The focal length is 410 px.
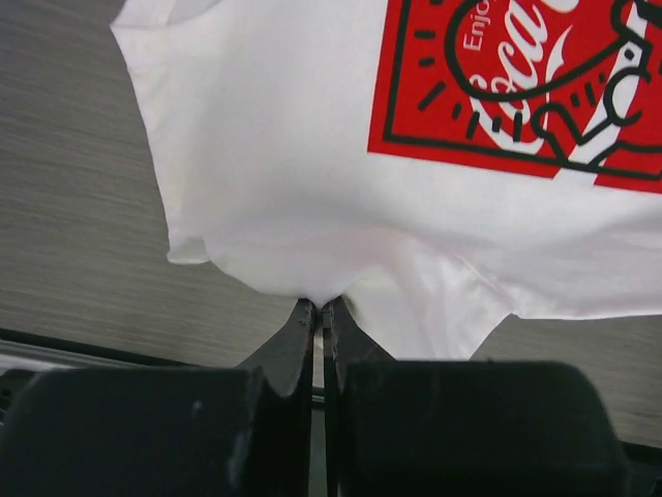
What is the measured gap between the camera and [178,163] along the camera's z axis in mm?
288

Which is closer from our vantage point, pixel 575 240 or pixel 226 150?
pixel 226 150

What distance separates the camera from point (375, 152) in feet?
0.983

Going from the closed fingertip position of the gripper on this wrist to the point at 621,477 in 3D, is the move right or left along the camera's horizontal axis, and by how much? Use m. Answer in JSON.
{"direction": "right", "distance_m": 0.024}

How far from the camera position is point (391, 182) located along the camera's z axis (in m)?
0.307

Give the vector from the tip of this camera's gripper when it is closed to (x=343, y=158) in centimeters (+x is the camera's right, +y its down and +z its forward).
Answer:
(1.2, -8.6, 15.0)

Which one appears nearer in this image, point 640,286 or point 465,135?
point 465,135

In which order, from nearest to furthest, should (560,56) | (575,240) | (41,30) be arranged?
(41,30) → (560,56) → (575,240)

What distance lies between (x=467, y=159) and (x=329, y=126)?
107mm

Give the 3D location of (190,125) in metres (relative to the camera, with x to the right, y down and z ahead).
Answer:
(-0.099, -0.087, 0.283)

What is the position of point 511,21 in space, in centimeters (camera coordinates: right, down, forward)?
(12.8, -16.4, 28.7)

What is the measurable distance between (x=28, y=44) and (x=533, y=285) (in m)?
0.408

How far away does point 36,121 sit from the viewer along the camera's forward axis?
0.273m

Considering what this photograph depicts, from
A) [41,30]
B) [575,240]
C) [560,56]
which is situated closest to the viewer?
[41,30]

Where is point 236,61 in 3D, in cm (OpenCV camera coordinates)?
(-6.6, -13.0, 27.7)

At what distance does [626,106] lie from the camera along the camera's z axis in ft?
1.016

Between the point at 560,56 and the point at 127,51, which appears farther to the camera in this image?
the point at 560,56

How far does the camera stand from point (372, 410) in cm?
3.6

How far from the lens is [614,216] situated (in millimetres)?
331

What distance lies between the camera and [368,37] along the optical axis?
0.281 m

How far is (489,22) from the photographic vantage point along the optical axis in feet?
0.937

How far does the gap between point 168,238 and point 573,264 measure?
32.7 cm

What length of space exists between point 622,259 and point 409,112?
22.4 cm

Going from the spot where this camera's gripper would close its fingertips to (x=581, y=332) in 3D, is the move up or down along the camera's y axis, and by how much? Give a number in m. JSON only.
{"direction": "down", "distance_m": 0.054}

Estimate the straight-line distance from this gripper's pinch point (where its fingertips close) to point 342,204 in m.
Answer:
0.167

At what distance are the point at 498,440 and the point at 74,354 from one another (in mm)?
361

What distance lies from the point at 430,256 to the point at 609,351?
7.91 inches
